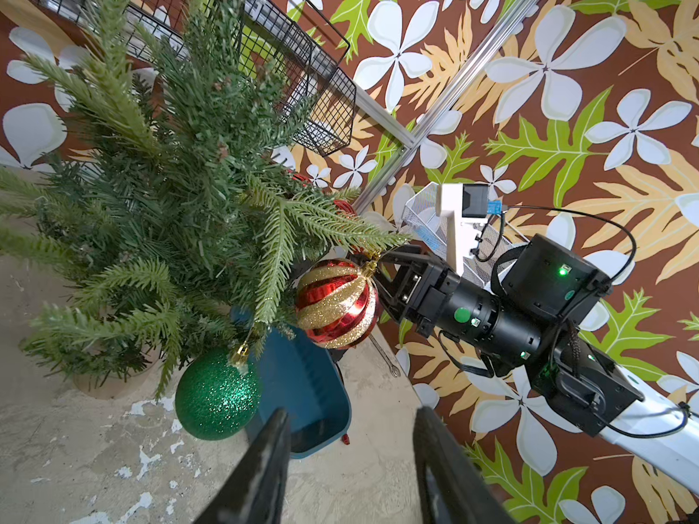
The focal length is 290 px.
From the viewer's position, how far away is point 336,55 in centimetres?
57.0

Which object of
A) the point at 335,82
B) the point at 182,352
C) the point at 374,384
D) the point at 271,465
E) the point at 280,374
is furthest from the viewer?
the point at 374,384

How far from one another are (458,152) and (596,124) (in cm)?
29.2

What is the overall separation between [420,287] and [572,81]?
687mm

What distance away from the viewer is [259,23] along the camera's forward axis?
0.453 metres

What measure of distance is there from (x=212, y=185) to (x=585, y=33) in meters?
0.860

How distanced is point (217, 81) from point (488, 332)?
0.291 metres

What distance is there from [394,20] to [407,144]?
303 mm

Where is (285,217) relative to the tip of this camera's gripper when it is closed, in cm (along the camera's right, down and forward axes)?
(-4.6, -7.9, 11.0)

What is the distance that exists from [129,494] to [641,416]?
49.7 centimetres

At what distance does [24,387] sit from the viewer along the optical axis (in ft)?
1.010

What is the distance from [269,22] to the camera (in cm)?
45.8

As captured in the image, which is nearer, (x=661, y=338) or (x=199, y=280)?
(x=199, y=280)

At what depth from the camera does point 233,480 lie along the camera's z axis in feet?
0.215

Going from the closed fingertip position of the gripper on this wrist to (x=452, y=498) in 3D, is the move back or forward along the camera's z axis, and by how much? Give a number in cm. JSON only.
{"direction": "back", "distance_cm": 3.2}

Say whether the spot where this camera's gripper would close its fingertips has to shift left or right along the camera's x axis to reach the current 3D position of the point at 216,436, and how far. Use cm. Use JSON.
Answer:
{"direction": "left", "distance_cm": 9.0}

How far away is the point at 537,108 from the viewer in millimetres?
673

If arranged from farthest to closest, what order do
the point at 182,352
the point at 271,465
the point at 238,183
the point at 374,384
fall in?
the point at 374,384 > the point at 182,352 > the point at 238,183 > the point at 271,465

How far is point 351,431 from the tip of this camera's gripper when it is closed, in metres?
0.504

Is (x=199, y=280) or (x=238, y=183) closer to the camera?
(x=238, y=183)

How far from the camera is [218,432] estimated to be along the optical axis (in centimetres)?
19.6

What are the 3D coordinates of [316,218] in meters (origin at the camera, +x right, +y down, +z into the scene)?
(-0.024, -0.029, 0.213)

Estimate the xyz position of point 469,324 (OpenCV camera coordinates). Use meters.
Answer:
(0.117, 0.057, 0.284)

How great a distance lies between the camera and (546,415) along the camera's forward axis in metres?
0.618

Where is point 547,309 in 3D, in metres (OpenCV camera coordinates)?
(0.180, 0.041, 0.265)

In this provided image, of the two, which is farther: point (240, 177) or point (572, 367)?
point (572, 367)

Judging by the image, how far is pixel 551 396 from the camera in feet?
0.863
